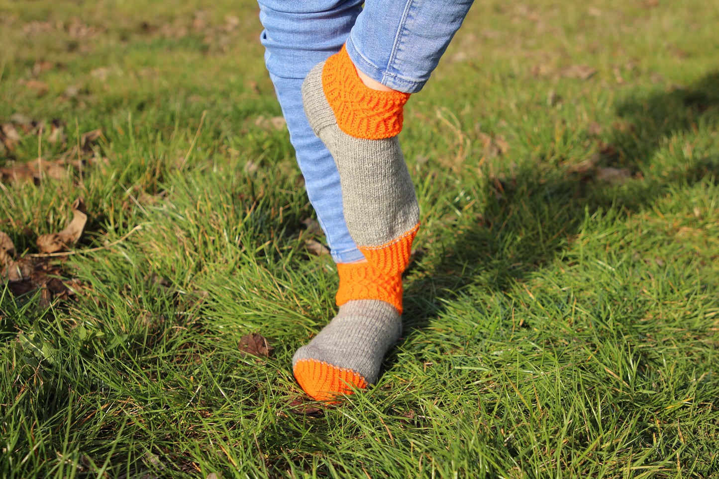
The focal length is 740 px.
Which one is more in the foreground, the jeans hem at pixel 381,72 or the dry brown leaf at pixel 67,232?
Answer:
the jeans hem
real length of the orange sock cuff at pixel 360,101?
Answer:
around 10.7 cm
What distance is the orange sock cuff at pixel 360,101 from the camera at?
Answer:
around 78.5 cm
I need the length of the orange sock toe at pixel 326,379.
Answer:
around 8.9 cm
